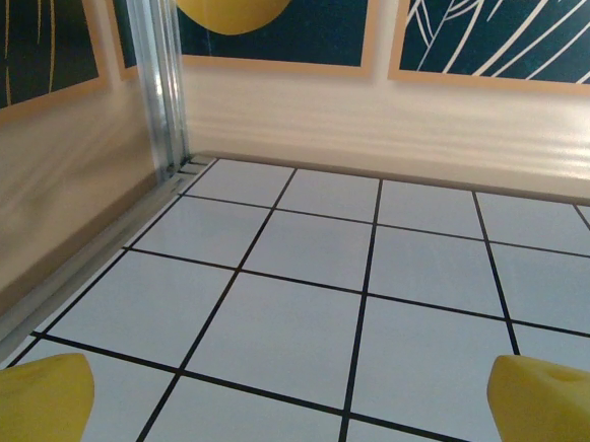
Query: The spot at pixel (185,245): how much farther than the spot at pixel (124,411)?
[A] 5.2 in
[B] 2.7 in
Result: A
Query: Does the spot at pixel (490,131) appear deeper in the image than the spot at pixel (577,254)?
[A] Yes
[B] No
Result: A
Query: how far is it the spot at pixel (124,411) to the spot at pixel (141,152)
[A] 75.7 in
[B] 14.0 in
[C] 24.5 in
[D] 43.1 in
Result: B
Query: Need the closer of the spot at pixel (141,152) and the spot at pixel (413,205) to the camera.
[A] the spot at pixel (413,205)
[B] the spot at pixel (141,152)
Result: A
Query: Range to the spot at pixel (240,191)?
[A] 10.4 in
[B] 3.8 in
[C] 17.1 in
[D] 6.3 in
Result: C
Query: How far apart are the spot at pixel (413,205) and the spot at pixel (490,131) in real space, point to point?
[A] 4.9 in
[B] 3.3 in
Result: A
